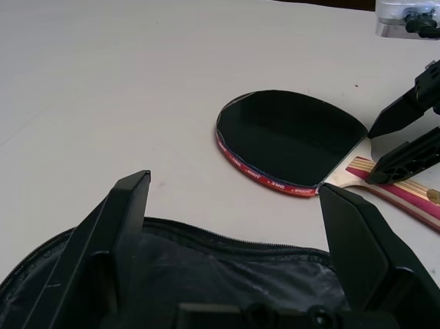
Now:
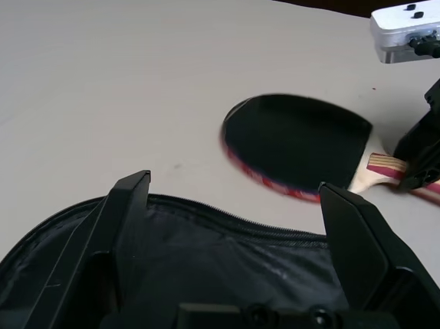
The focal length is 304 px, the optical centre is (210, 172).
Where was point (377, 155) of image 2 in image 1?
[361, 159]
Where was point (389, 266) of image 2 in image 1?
on the gripper
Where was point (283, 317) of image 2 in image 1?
on the gripper
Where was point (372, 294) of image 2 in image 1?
on the gripper
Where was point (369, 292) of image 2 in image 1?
on the gripper
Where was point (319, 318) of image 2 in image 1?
on the gripper
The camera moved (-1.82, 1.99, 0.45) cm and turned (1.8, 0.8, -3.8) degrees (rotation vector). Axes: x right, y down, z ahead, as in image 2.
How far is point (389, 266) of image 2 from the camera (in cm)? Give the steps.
Match in image 1: it moves with the camera, so can't triangulate
Estimated depth ≈ 7.9 cm
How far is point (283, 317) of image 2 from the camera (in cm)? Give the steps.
Match in image 1: it moves with the camera, so can't triangulate
Estimated depth ≈ 6.0 cm
